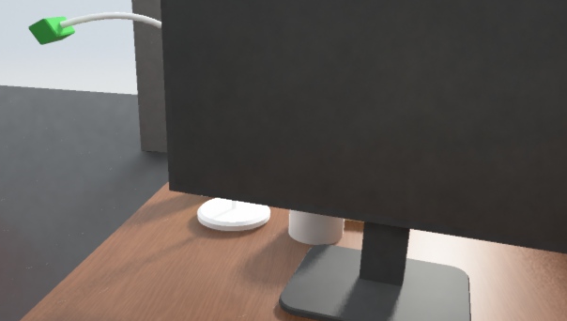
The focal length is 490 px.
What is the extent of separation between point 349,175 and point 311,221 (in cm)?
16.2

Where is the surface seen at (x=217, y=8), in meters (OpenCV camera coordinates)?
(-0.074, -0.171, 0.562)

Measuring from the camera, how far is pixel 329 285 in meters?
0.591

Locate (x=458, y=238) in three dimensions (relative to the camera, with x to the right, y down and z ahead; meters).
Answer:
(0.276, 0.124, 0.745)

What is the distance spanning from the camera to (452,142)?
20.24 inches

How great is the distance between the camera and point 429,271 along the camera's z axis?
0.627 m

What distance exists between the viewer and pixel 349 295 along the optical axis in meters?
0.571

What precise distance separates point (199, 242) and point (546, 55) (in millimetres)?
508

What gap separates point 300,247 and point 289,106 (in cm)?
23.7

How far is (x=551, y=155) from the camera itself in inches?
19.04

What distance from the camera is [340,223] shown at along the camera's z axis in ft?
2.370

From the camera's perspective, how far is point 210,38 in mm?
575

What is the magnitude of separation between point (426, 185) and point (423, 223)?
0.156 feet

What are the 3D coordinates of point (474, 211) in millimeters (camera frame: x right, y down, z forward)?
(213, 57, 526)

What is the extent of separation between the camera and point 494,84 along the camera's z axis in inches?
19.07

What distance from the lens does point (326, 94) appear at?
547mm
